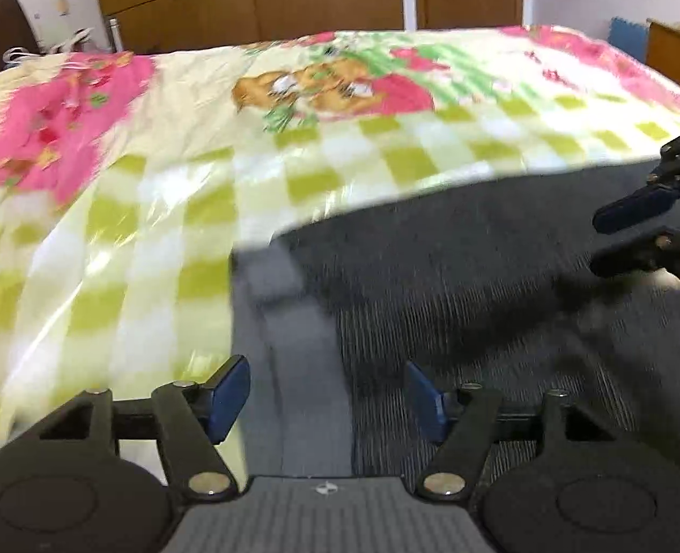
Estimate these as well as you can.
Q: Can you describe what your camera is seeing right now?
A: A dark grey piece of fabric lies on a surface with a shiny, patterned covering that has yellow-green and white checks, pink areas and cartoon bears. My gripper's black jaws with blue tips are at the bottom of the view, and part of another gripper reaches in from the right. Brown wooden panels are visible in the background.
Q: Report the depth value at the spot at pixel column 47, row 47. Answer in centimetres. Digits only.
A: 93.6
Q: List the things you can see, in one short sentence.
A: I can see dark grey fabric, a checked covering with bears on it, my gripper, part of another gripper, and brown wooden panels.
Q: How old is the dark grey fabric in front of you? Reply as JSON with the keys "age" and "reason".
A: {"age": null, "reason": "I can't tell how old the fabric is from a photo."}
Q: Which is farther from the spot the photo was taken from, the spot at pixel column 327, row 190 or the spot at pixel column 393, row 386?
A: spot at pixel column 327, row 190
Q: The point at pixel column 377, row 135 and the point at pixel column 484, row 264: which one is nearer to the camera?
A: point at pixel column 484, row 264
